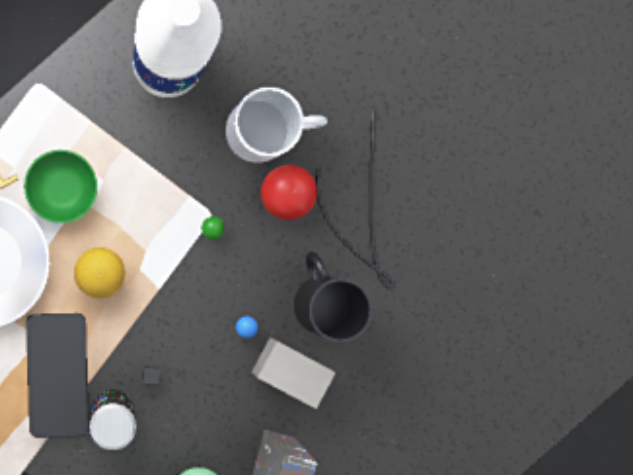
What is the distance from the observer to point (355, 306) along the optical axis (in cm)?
138.8

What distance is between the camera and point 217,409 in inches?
54.80

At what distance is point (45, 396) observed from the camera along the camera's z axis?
1.343m

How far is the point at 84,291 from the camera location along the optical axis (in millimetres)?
1319

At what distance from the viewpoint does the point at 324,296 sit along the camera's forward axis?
1.414 meters

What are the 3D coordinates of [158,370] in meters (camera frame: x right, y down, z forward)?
(-0.196, 0.167, 1.359)

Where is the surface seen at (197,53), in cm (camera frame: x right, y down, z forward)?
(-12.3, -19.0, 114.3)

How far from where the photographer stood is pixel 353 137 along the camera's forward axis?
1426 millimetres

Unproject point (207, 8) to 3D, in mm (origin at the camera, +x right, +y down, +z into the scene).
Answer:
(-112, -233, 1133)

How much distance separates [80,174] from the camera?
4.442 ft

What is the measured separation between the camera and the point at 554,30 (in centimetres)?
147.4

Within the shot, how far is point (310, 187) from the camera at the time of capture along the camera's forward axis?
4.457ft
